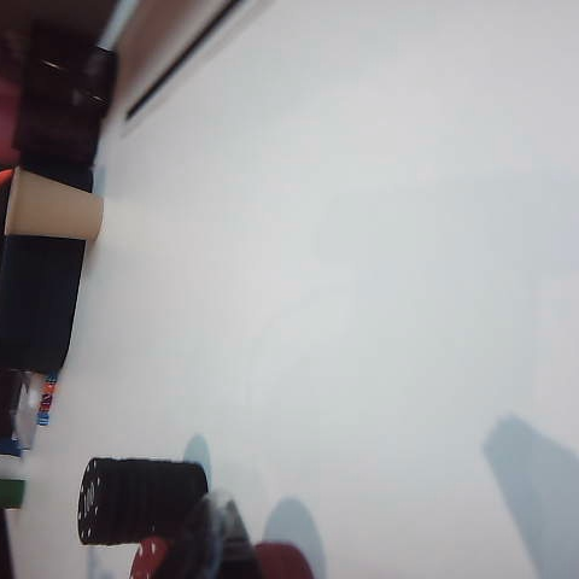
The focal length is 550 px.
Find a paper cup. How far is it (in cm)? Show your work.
Position in the image: (56, 202)
Opposite edges: (53, 236), (58, 182)
Size in the image = √((58 - 53)² + (236 - 182)²) = 54 px
True size ≈ 5.9 cm
Depth = focal length · true size / size in the image = 550 · 5.9 / 54 = 60.1 cm
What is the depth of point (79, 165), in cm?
71.8
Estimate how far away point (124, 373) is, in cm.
44.0
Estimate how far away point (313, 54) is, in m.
0.243
